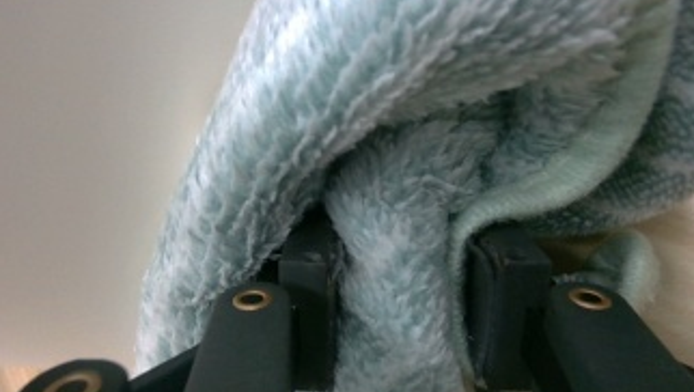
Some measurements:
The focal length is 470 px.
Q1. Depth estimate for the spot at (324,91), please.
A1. It's about 6.3 cm away.

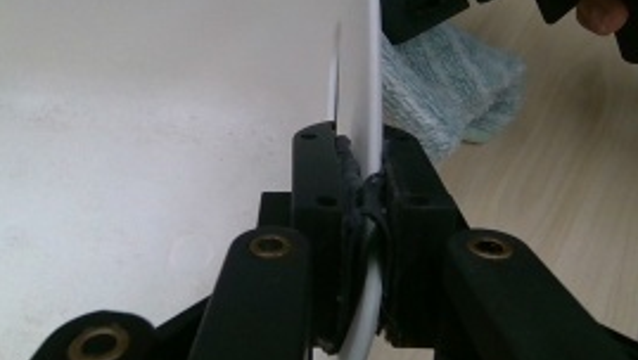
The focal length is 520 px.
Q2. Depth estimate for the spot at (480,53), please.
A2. It's about 27.3 cm away.

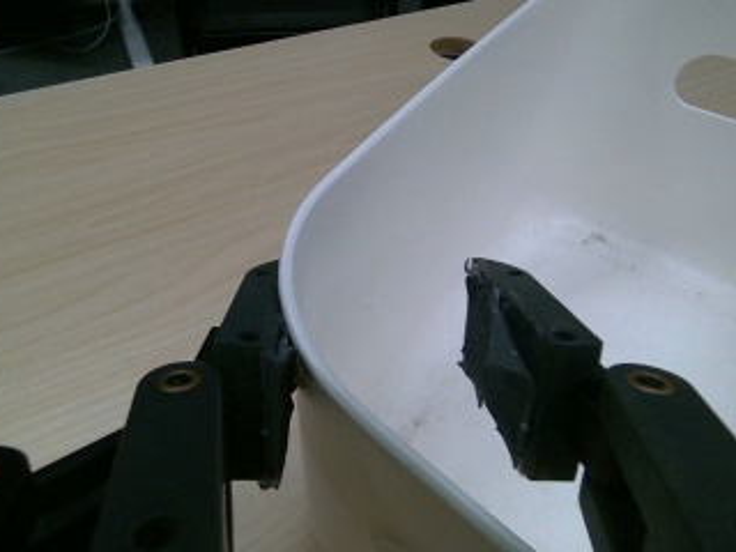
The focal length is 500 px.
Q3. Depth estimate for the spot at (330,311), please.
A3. It's about 14.3 cm away.

